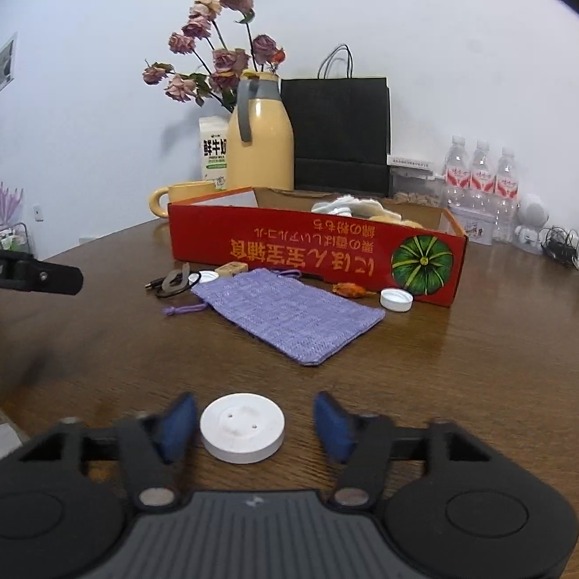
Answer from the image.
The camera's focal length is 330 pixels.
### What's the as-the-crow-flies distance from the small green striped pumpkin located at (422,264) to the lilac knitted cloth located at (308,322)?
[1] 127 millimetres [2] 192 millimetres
[1] 127 millimetres

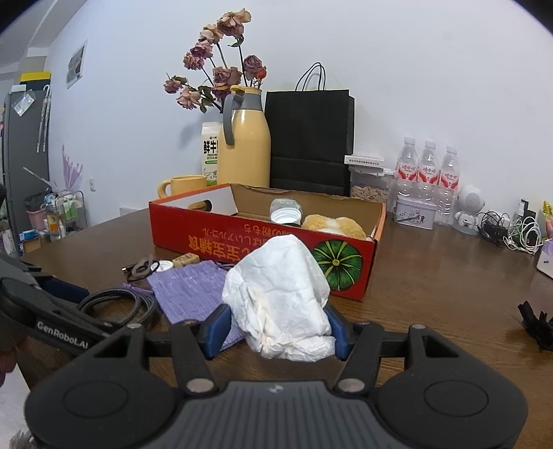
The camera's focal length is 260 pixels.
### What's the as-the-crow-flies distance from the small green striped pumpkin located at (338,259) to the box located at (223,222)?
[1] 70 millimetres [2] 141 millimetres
[2] 141 millimetres

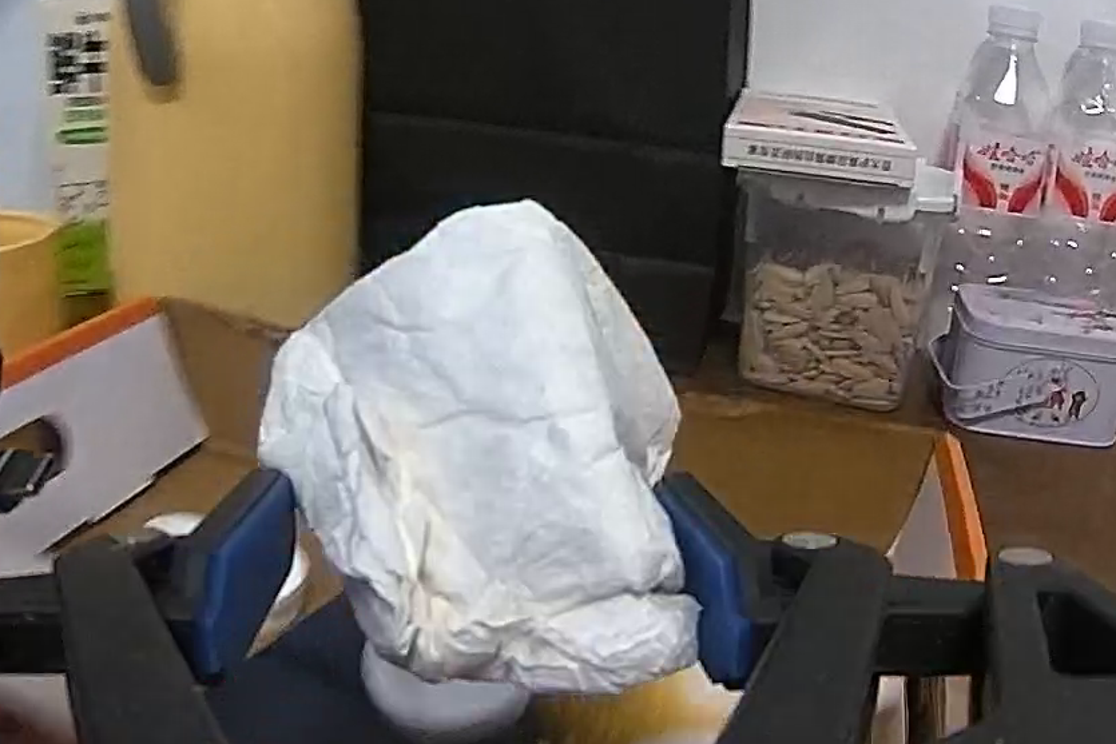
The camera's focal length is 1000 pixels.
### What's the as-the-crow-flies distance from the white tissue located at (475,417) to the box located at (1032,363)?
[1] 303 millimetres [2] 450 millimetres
[2] 450 millimetres

